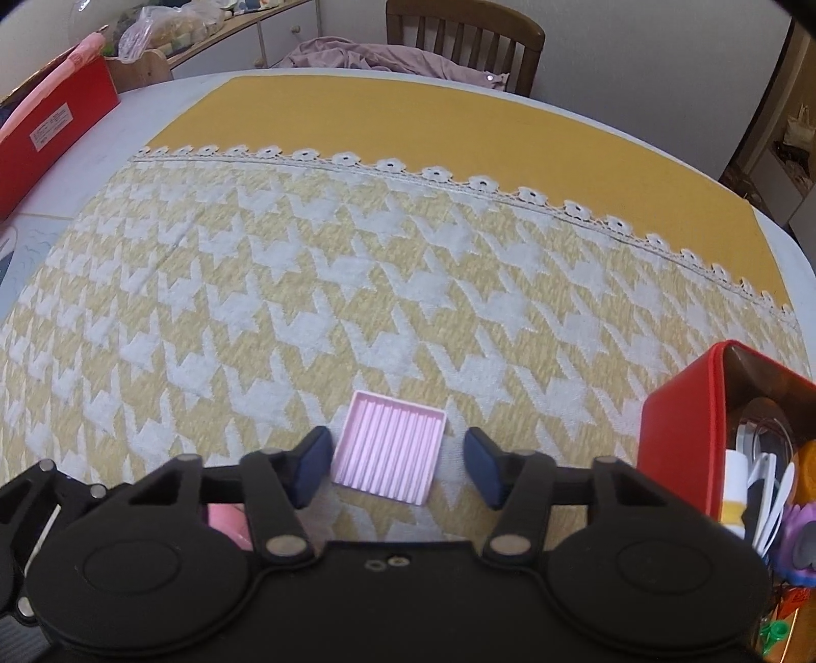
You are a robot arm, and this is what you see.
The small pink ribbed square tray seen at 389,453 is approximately 0.044 meters in width.
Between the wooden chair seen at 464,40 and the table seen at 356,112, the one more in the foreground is the table.
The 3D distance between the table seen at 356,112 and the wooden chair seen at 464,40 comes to 0.732 meters.
